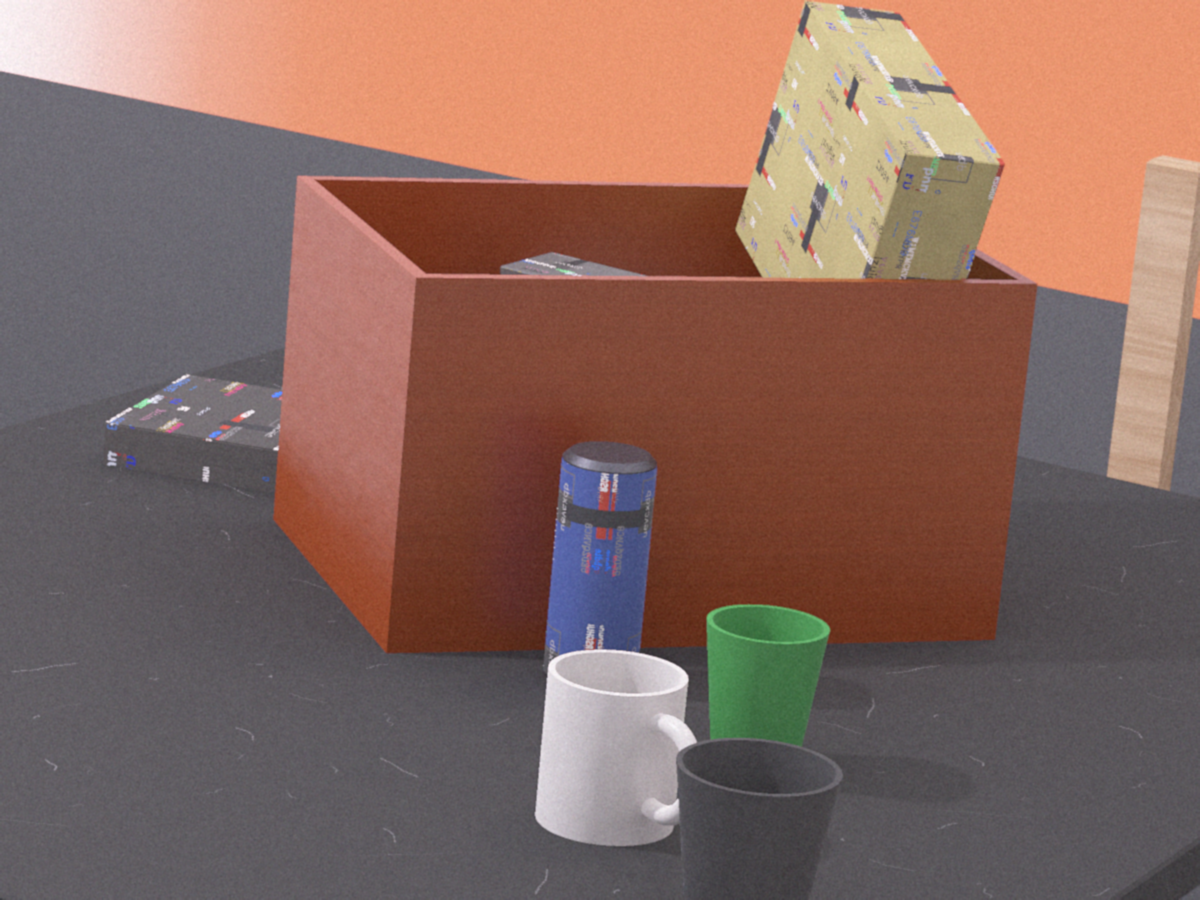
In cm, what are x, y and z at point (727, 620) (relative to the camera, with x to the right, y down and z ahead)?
(6.8, 9.2, 217.4)

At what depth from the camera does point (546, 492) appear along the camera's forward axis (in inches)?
90.82

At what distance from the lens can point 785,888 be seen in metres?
1.919

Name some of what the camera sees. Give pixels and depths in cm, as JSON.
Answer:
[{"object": "mug", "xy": [612, 747], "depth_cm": 202.6}, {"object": "cup", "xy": [763, 671], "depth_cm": 212.8}]

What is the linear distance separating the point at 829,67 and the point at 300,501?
16.40 inches

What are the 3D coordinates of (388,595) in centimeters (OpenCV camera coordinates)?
(-12.0, 8.3, 229.8)

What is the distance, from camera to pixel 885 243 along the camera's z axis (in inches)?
91.96

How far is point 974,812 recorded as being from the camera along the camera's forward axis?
213.4cm

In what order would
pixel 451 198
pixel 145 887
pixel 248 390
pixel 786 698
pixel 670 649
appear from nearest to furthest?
pixel 145 887, pixel 786 698, pixel 670 649, pixel 451 198, pixel 248 390

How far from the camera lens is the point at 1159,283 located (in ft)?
12.433

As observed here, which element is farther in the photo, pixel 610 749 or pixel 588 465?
pixel 588 465

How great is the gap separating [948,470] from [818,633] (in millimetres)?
254

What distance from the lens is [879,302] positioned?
2341 millimetres

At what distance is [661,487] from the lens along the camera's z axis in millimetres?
2329

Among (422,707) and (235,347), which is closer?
(422,707)

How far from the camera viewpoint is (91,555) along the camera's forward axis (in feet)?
7.979

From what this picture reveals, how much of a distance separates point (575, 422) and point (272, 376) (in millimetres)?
619

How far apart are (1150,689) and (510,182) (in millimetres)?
510
